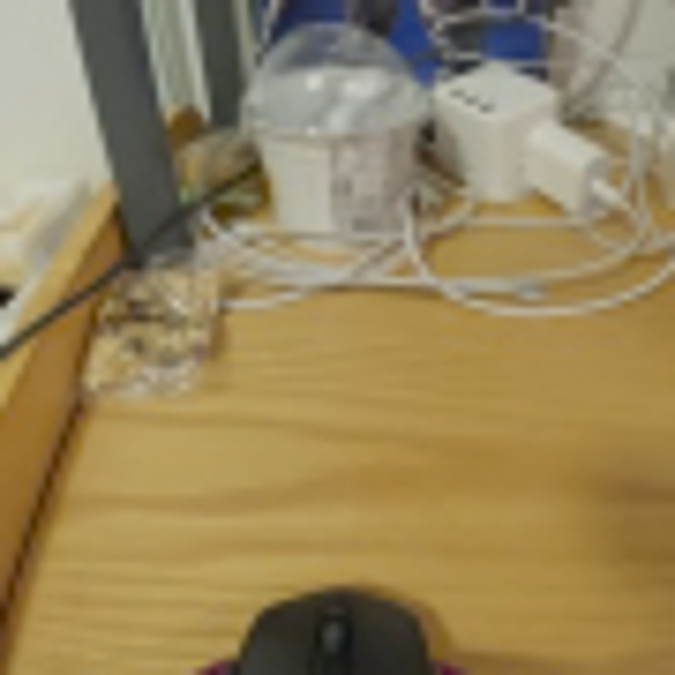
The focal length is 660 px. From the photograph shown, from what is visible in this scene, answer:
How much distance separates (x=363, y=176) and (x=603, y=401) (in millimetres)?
155

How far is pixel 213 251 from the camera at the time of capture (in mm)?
343

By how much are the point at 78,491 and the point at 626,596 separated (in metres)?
0.223

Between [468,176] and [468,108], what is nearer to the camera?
[468,108]

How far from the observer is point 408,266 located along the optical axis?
344 mm

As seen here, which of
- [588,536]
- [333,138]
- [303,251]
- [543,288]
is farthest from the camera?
[303,251]

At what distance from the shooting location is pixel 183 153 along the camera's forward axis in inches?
15.58

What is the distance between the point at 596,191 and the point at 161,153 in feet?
0.772

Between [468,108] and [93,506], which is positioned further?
[468,108]

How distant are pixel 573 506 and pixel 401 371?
9.8 centimetres

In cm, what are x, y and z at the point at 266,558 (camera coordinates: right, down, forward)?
(-2.6, 8.1, 23.1)

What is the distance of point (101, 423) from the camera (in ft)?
0.931

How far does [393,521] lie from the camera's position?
239 millimetres

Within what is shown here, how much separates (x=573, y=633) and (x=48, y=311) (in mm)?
248

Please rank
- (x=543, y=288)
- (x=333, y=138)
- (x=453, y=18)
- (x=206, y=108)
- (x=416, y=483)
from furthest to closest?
(x=206, y=108)
(x=453, y=18)
(x=543, y=288)
(x=333, y=138)
(x=416, y=483)

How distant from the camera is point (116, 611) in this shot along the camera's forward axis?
21.8cm

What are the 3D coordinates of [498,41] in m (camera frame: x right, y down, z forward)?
(0.102, -0.192, 0.382)

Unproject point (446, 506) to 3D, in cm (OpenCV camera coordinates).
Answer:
(4.2, 6.3, 24.2)

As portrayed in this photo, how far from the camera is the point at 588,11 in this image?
427mm

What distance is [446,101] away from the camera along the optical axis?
37.0 cm

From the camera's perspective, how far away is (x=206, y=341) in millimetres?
297

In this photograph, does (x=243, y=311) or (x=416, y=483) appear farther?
(x=243, y=311)

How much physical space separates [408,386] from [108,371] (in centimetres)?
13.7
